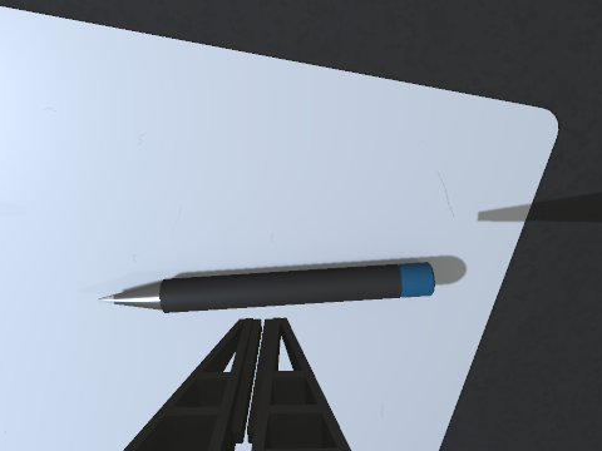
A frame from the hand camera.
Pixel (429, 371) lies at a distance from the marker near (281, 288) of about 3.6 inches.
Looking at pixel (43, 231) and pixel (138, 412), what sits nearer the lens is pixel (43, 231).
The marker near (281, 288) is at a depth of 7.5 inches.
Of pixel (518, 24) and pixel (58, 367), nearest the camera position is pixel (518, 24).
